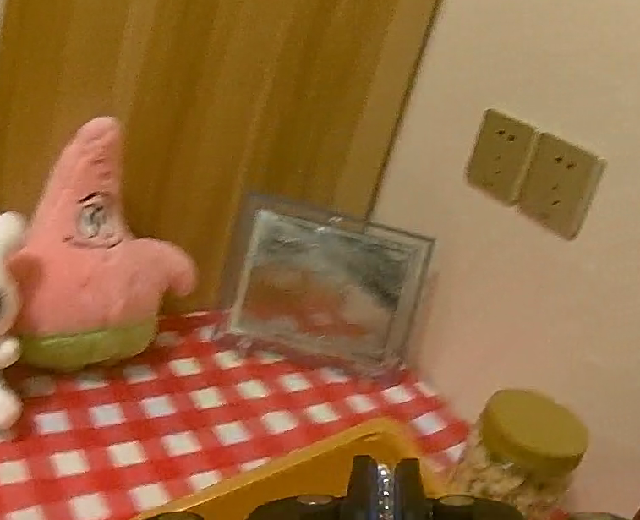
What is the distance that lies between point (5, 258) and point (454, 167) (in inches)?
19.30

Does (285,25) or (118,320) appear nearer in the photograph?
(118,320)

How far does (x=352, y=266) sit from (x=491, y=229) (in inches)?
6.22

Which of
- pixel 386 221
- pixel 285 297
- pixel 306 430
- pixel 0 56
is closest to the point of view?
pixel 0 56

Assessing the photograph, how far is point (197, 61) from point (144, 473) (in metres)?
0.399

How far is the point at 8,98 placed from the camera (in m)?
0.533

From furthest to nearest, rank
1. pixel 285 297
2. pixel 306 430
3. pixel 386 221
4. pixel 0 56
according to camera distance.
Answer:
pixel 386 221 > pixel 285 297 > pixel 306 430 > pixel 0 56

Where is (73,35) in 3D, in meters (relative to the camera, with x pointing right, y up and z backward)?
(-0.235, 0.214, -0.539)

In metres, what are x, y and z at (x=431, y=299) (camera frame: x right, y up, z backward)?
(0.133, -0.047, -0.748)

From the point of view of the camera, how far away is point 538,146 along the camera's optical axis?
61.2 cm

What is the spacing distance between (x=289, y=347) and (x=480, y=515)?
0.611 metres

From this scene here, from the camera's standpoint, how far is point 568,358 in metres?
0.583

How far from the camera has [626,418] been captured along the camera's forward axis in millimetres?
524

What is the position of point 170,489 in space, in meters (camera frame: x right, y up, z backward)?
(-0.127, -0.185, -0.487)

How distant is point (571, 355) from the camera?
58.1cm

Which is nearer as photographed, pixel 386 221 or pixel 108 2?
pixel 108 2

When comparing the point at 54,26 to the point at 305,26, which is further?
the point at 305,26

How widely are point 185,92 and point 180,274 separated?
0.187 meters

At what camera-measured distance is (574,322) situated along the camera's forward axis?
57.9 cm

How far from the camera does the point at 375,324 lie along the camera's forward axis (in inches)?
27.51

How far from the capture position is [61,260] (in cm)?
53.2

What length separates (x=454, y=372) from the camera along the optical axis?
715 mm

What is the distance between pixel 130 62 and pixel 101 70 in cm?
3.0
